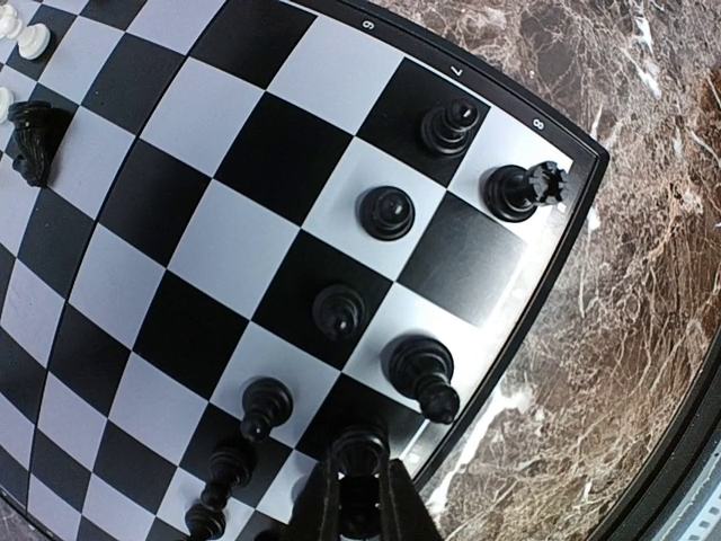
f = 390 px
What distance along the pointing axis separates the jaws from the small black pawn @ <266, 399> (mm)?
=> 20 millimeters
Move the end effector until it points at the small black pawn @ <266, 399> — how far in each direction, sideways and vertical (mm)?
=> 27 millimeters to the left, 10 millimeters up
